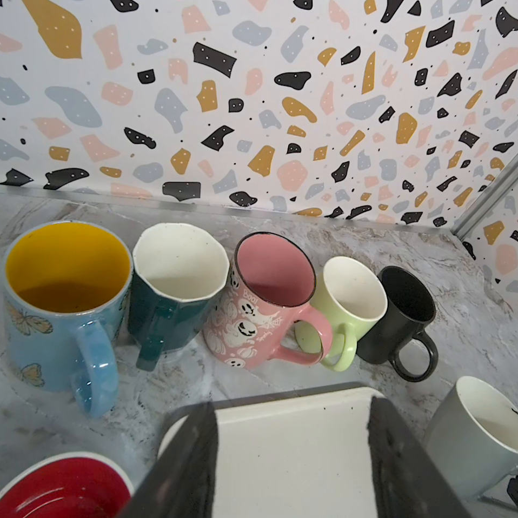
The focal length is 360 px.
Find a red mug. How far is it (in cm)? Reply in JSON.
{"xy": [263, 272], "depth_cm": 40.0}
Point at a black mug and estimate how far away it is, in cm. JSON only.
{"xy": [404, 321], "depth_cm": 42.9}
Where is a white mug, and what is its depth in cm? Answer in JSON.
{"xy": [479, 440], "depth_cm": 34.0}
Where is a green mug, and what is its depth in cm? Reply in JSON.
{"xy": [353, 294], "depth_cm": 45.0}
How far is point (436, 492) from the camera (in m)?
0.063
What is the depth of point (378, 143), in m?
0.626
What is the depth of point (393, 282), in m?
0.490
